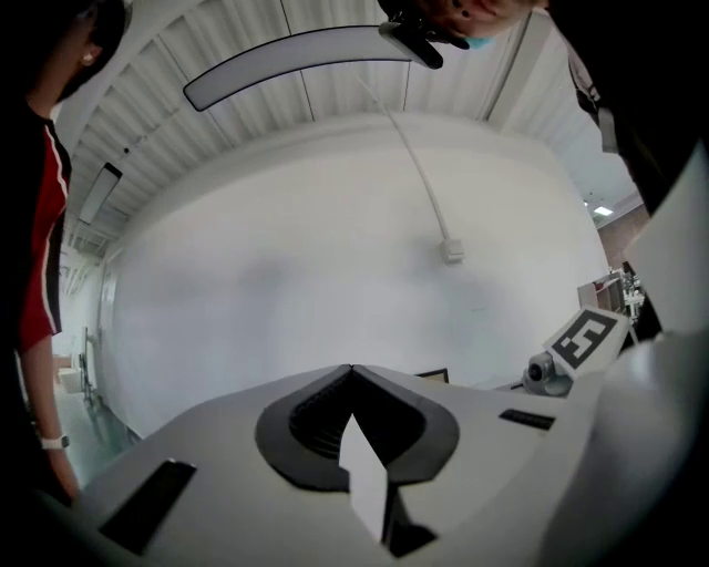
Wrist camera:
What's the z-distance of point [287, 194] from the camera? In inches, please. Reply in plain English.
The z-distance from the camera to point [287, 194] is 31.8 in.
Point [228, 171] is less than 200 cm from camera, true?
Yes
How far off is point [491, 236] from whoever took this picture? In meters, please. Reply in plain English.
The z-distance from the camera to point [491, 236] is 0.673 m.
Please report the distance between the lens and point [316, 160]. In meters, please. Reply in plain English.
The depth of point [316, 160] is 0.848 m.
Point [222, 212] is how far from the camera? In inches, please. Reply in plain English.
Seen from the camera, point [222, 212] lies at a depth of 32.9 in.
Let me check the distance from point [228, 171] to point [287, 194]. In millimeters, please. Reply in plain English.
Measured in 3D, the distance from point [228, 171] to point [287, 194] is 663 mm.
